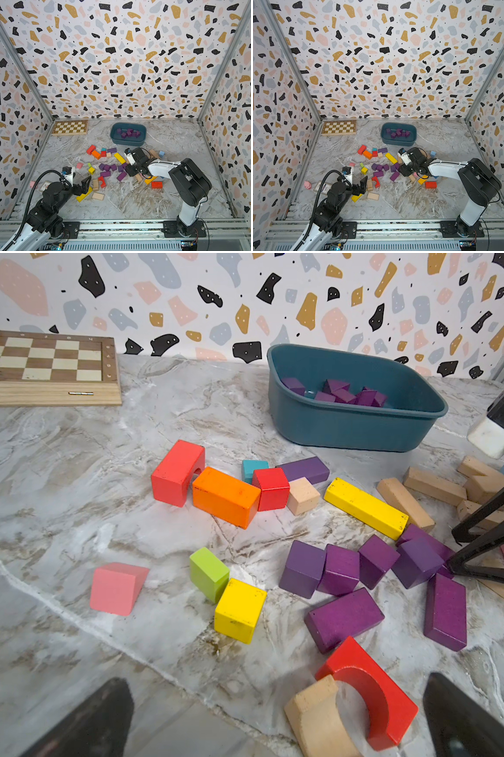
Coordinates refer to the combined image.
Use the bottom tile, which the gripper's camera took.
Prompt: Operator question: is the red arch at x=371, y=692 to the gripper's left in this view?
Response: No.

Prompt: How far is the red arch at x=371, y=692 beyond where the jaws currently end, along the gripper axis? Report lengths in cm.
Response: 6.2 cm.

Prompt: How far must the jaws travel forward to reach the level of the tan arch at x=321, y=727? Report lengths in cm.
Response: 4.3 cm.

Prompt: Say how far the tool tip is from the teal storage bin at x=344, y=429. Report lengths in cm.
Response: 32.8 cm.

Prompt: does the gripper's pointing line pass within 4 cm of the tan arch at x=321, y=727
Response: No.

